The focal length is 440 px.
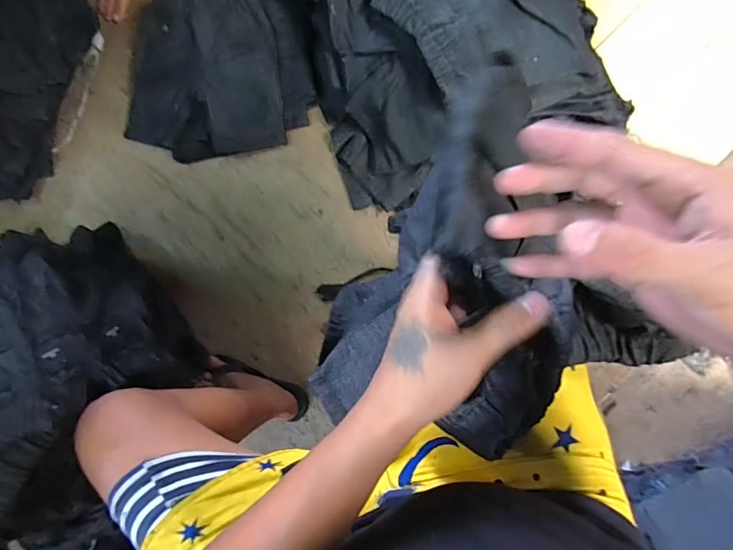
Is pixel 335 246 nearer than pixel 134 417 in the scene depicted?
No

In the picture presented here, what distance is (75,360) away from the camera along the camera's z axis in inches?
23.13

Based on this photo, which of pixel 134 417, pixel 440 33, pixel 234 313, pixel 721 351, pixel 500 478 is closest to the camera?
pixel 721 351

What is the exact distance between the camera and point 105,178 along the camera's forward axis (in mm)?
1134

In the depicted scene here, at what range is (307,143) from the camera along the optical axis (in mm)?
1135

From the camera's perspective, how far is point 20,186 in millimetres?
1117

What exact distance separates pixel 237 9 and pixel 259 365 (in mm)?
894

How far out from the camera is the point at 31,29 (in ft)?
3.156

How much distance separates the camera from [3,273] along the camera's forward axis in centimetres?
62.5

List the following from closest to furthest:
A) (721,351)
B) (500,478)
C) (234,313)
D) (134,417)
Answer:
(721,351), (500,478), (134,417), (234,313)

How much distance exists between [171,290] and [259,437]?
41.9cm

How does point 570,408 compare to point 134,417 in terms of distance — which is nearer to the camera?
point 570,408

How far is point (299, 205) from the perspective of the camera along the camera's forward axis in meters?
1.108

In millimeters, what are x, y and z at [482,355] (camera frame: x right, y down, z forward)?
(75, 52, 291)

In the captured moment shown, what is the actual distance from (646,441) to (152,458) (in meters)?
0.992

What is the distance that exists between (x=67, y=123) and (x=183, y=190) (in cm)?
37.8

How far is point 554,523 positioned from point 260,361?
88.2 centimetres

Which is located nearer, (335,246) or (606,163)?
(606,163)

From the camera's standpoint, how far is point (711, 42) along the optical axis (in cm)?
117.9

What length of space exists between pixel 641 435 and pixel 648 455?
0.137ft

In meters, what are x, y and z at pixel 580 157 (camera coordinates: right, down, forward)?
(0.117, -0.064, 0.249)

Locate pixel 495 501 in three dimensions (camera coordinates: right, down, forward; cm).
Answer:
(9.7, 17.2, 33.9)

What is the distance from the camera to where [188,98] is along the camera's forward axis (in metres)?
1.107
